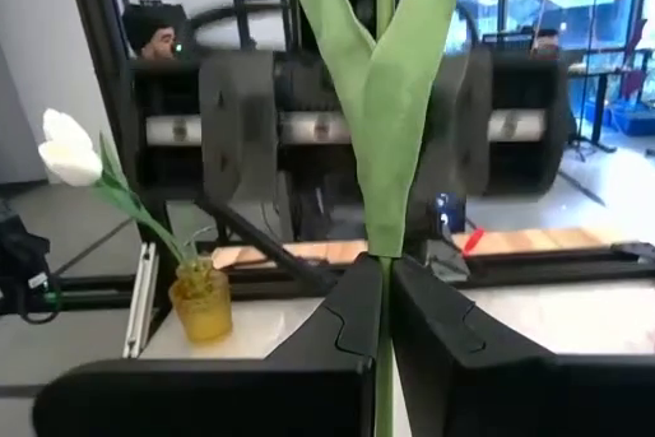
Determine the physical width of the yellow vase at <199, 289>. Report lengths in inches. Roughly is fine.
Approximately 3 inches.
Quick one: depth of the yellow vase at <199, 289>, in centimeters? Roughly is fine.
Roughly 52 centimeters.
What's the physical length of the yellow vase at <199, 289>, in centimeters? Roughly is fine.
Best guess, 10 centimeters.
